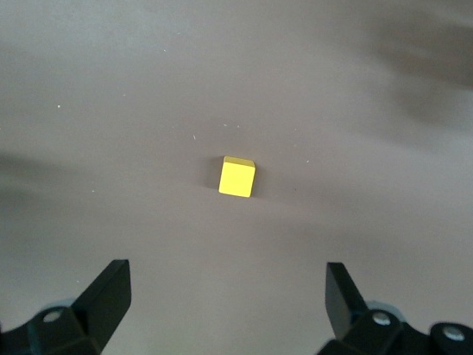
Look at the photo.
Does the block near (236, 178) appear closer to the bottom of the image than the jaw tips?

No.

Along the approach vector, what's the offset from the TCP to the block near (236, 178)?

354 mm more.

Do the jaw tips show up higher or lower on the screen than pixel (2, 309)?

The jaw tips are higher in the frame.

